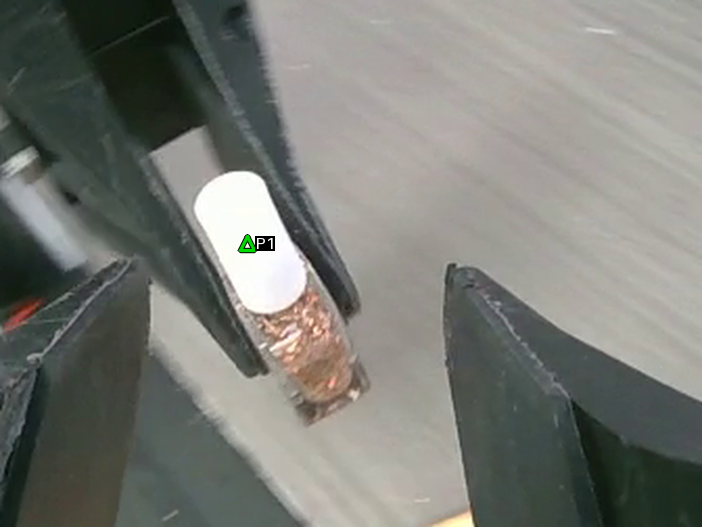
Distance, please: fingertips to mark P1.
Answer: 1.7 centimetres.
